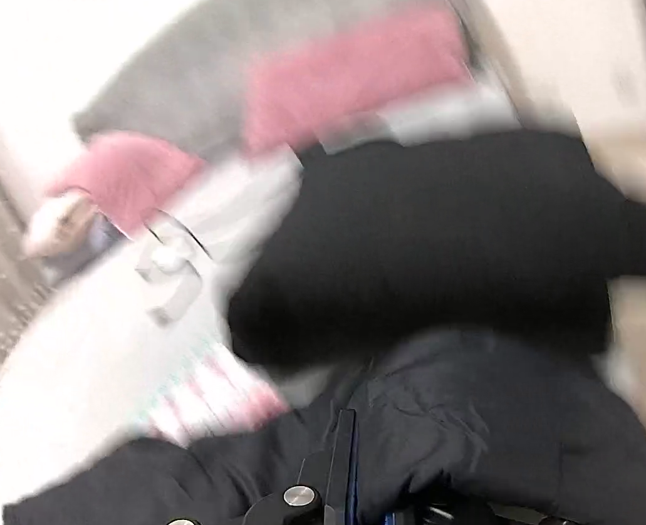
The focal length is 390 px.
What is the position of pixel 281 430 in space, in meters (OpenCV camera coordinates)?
(-0.028, 0.105, 0.228)

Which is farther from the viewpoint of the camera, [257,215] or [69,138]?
[69,138]

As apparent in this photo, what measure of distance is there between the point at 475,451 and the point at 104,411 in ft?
1.42

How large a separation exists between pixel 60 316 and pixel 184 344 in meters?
0.81

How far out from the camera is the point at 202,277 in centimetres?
53.5

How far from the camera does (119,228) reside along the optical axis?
1.14m

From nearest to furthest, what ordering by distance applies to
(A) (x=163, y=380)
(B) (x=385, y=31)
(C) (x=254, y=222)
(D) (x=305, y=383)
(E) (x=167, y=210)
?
(D) (x=305, y=383), (A) (x=163, y=380), (C) (x=254, y=222), (B) (x=385, y=31), (E) (x=167, y=210)

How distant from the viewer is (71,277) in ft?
4.09

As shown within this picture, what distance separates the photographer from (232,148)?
126.6 centimetres

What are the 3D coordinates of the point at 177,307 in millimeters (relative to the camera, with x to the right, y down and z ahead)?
(-198, 55, 497)

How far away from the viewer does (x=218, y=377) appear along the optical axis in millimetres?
316

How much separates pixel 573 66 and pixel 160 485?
4.931 ft

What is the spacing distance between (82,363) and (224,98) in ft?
3.14

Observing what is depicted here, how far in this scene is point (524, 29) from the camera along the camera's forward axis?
0.98 meters

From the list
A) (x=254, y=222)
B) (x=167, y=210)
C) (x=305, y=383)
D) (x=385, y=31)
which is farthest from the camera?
(x=167, y=210)

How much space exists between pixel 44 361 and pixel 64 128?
1272 millimetres

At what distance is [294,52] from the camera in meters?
0.96

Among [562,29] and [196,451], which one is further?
[562,29]

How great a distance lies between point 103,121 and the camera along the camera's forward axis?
4.499ft

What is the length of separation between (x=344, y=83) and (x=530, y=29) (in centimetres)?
69.1

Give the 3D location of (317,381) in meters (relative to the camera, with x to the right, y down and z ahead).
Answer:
(-0.004, 0.074, 0.234)

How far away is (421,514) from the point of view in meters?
0.07

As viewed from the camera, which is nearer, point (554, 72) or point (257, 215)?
point (257, 215)
